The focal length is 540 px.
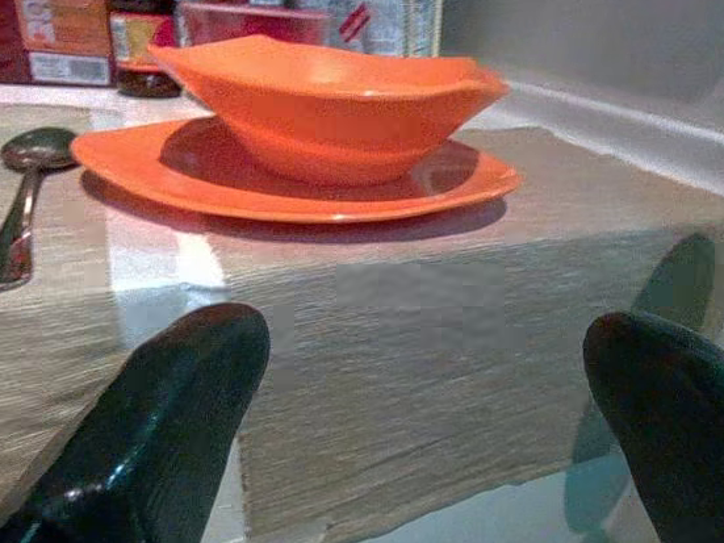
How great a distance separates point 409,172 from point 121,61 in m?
0.328

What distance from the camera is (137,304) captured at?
182 millimetres

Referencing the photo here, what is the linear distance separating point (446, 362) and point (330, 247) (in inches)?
3.55

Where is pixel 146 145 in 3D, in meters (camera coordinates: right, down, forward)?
(-0.118, -0.069, 0.297)

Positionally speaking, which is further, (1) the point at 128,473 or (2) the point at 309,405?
(2) the point at 309,405

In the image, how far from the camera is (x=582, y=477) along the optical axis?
16.11 inches

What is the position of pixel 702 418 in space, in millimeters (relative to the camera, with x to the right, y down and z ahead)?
(44, 19, 66)

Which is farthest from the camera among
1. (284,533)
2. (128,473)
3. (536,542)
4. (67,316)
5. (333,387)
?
(536,542)

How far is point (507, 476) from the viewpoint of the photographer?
0.360 m

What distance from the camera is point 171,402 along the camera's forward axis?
66 millimetres

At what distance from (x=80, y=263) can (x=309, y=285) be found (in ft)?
0.264

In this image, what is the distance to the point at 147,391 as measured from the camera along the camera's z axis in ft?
0.218

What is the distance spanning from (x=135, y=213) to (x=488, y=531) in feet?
1.094

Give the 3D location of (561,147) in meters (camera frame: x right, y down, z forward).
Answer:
(0.156, -0.096, 0.413)

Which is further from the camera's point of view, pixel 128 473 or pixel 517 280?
pixel 517 280

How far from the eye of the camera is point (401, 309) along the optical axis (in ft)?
0.758

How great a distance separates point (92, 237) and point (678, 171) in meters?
0.371

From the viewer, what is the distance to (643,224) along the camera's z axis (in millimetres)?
284

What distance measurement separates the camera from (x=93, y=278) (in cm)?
18.3

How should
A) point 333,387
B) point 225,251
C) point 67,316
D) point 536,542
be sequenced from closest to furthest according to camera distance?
point 67,316 → point 225,251 → point 333,387 → point 536,542

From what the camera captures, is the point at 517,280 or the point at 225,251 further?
the point at 517,280

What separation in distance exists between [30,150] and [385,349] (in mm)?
208

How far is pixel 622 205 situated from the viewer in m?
0.305
